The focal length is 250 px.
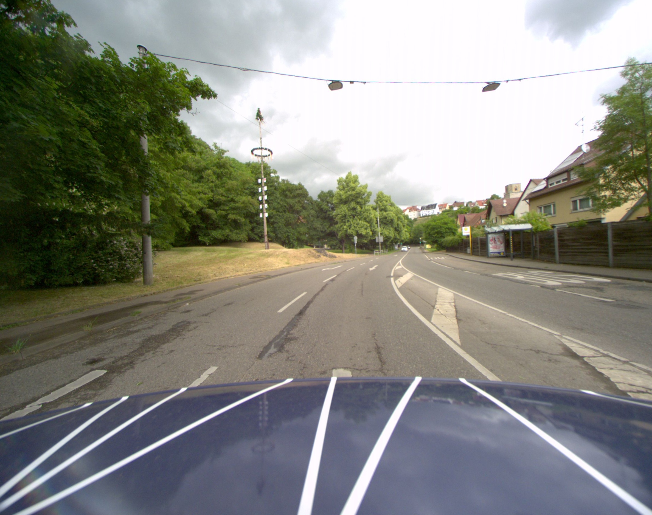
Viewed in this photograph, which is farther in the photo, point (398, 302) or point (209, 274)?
point (209, 274)

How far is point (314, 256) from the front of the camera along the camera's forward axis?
94.1 feet

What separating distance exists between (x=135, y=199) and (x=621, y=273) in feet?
58.5

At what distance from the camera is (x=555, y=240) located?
14.1m

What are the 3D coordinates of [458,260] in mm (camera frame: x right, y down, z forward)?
(13385, 290, 24654)

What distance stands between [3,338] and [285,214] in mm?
45913

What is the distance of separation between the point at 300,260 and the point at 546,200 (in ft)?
93.4

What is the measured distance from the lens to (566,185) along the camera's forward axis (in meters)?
23.7

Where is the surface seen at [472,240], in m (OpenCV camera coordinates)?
(17.68, -2.01, 29.37)

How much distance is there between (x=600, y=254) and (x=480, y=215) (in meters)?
73.2

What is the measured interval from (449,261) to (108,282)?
25.1 metres

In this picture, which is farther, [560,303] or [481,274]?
[481,274]

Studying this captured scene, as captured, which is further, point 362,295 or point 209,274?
point 209,274

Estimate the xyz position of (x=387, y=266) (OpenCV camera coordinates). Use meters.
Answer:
(5.23, 0.76, 20.80)

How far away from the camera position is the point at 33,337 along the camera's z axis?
5.37 meters

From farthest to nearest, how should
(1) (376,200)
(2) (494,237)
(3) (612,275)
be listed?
1. (1) (376,200)
2. (2) (494,237)
3. (3) (612,275)

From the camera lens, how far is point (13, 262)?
7.09m

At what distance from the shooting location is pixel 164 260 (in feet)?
61.6

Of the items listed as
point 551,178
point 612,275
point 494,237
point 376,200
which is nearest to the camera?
point 612,275

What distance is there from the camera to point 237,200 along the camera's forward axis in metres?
37.6

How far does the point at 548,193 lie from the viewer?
1041 inches

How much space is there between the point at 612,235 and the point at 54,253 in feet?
67.5

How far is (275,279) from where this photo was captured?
1436cm
